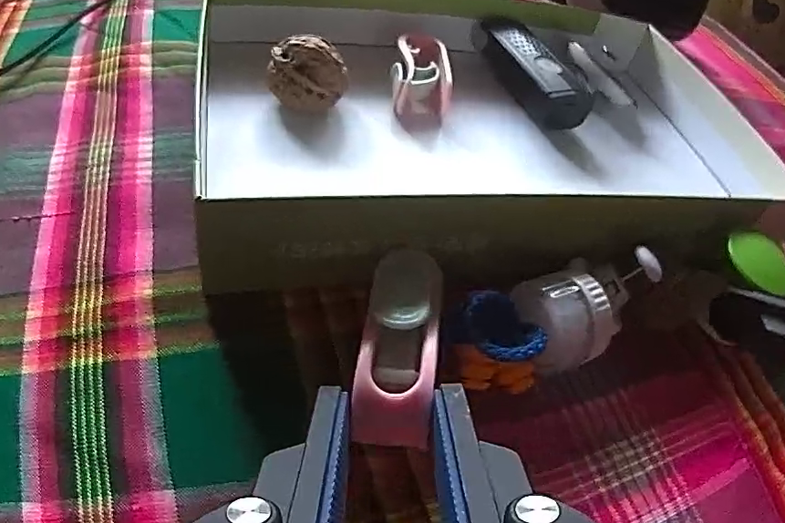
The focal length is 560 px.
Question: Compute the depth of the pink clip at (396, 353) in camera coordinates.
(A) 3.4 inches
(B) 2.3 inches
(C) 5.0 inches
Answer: C

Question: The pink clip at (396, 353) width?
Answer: 0.7 inches

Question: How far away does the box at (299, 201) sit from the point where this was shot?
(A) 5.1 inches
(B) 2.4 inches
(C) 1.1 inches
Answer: A

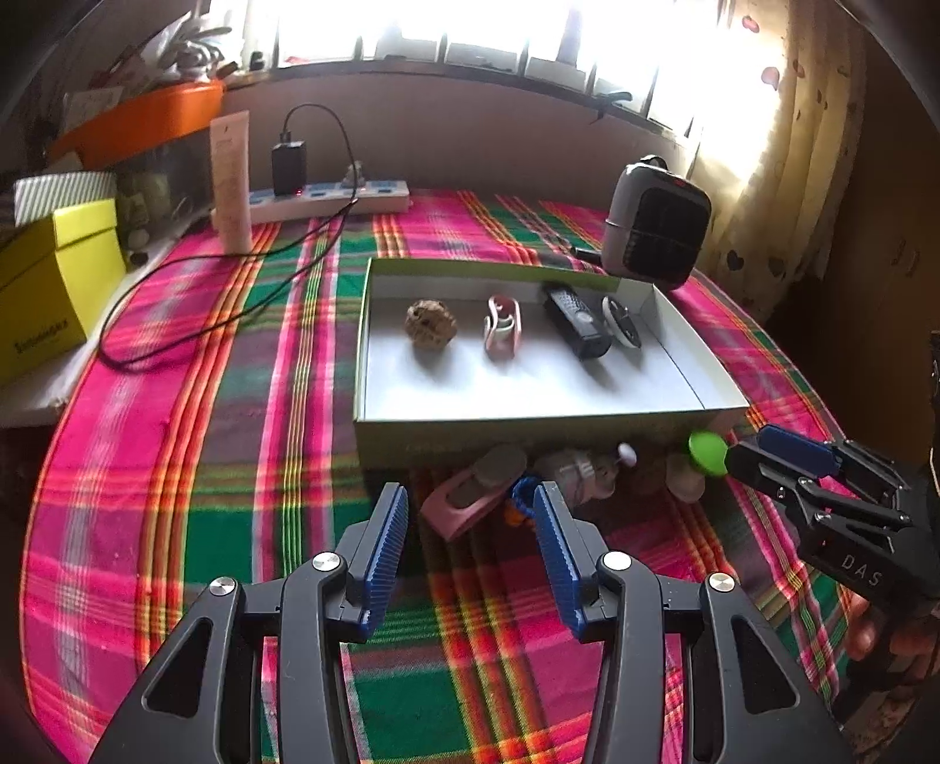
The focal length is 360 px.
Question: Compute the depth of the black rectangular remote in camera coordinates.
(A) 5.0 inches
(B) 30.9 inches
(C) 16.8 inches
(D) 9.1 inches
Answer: D

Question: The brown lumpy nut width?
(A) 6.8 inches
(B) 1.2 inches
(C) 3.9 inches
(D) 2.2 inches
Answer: B

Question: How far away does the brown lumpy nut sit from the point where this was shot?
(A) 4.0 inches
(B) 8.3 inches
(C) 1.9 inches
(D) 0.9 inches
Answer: B

